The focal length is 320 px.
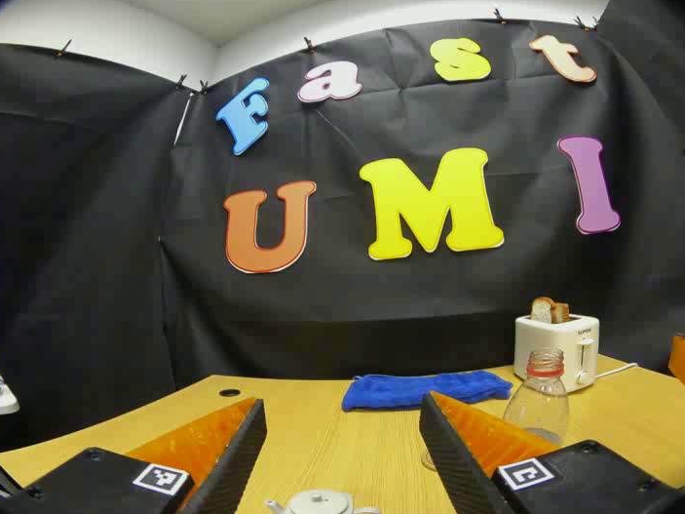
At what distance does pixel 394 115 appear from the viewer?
2.662 feet

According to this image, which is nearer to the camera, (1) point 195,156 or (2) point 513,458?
(2) point 513,458

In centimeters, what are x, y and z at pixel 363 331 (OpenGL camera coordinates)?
(5.1, -20.0, -72.1)

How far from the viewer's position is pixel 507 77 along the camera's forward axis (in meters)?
0.703

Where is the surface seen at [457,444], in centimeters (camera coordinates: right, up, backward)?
(4.2, -7.7, -8.8)

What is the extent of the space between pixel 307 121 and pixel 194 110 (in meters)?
0.541

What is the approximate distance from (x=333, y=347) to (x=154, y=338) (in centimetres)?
57.4

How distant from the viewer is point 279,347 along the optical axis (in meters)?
0.782

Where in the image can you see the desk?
[630, 422]

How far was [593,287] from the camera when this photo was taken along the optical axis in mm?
578

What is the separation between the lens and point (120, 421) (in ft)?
1.274

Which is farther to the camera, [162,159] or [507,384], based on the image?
[162,159]

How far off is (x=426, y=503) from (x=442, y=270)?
1.839 feet

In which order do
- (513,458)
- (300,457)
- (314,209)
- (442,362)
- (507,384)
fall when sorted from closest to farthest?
(513,458), (300,457), (507,384), (442,362), (314,209)

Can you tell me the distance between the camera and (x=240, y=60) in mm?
1200

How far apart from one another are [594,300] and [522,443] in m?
0.748

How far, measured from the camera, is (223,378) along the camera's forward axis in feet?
2.409

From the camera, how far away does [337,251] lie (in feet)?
2.583
